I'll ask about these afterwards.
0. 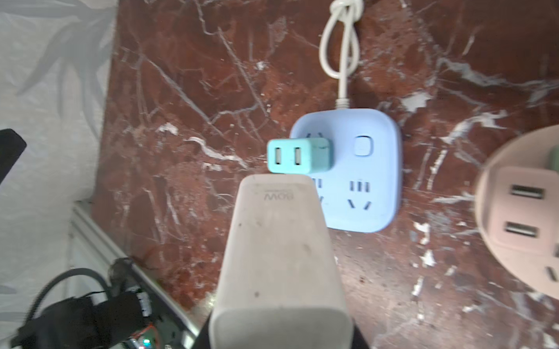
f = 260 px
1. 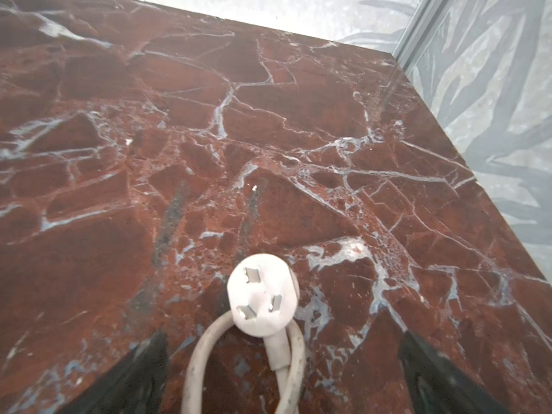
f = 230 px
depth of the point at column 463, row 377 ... 2.6 in
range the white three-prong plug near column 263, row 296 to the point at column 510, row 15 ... 16.3 in
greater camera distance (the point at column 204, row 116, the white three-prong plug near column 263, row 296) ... the point at column 204, row 116
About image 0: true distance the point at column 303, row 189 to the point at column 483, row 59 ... 7.7 in
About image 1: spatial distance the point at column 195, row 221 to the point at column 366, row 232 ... 5.1 in
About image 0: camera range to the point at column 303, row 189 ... 3.9 in
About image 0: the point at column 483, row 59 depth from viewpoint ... 7.8 in
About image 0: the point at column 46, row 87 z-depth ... 19.9 in
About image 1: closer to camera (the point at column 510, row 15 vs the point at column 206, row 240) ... the point at column 206, row 240
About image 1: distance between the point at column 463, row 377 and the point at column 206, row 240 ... 5.3 in
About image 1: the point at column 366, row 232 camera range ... 7.3 in
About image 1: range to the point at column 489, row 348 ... 6.0 in
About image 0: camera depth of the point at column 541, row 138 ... 6.4 in
